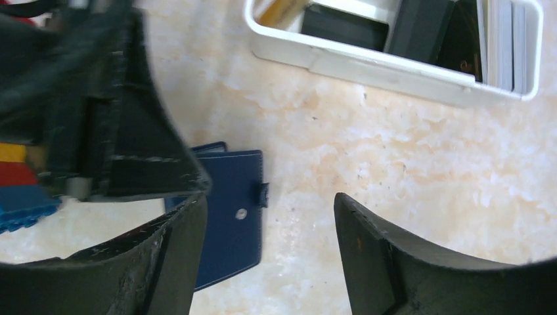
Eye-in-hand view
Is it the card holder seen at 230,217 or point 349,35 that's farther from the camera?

point 349,35

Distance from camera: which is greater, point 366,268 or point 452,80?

point 452,80

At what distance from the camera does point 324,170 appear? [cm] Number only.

27.9

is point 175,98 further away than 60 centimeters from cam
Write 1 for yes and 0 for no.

0

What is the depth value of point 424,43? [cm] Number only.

27.8

